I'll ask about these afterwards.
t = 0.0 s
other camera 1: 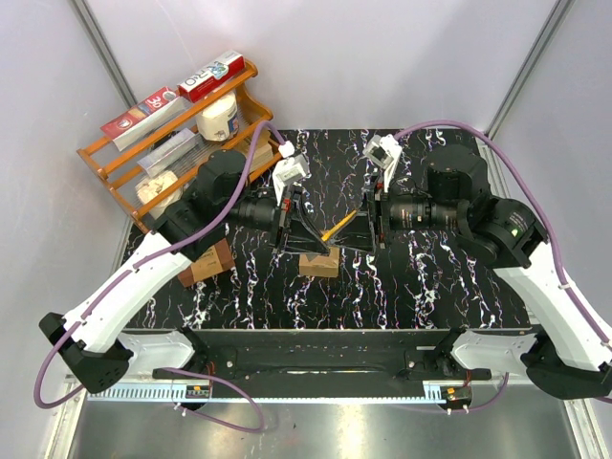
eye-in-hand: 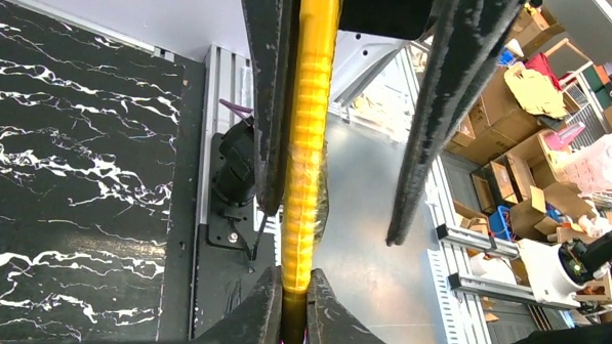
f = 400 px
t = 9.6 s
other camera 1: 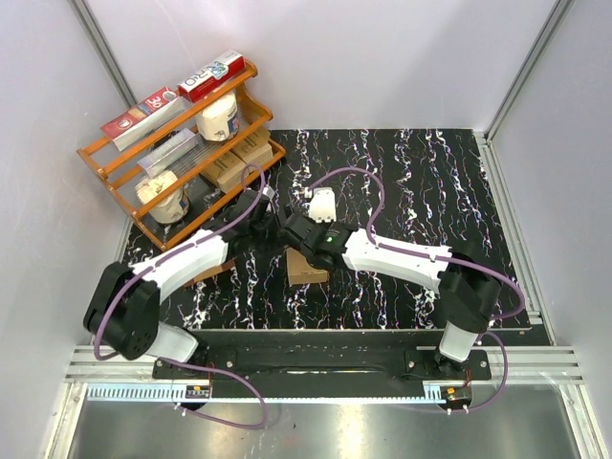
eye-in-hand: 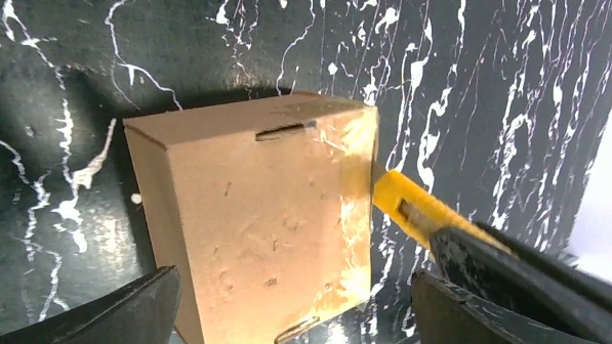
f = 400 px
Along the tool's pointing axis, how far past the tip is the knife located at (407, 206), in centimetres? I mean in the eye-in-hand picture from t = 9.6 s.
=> 4.4
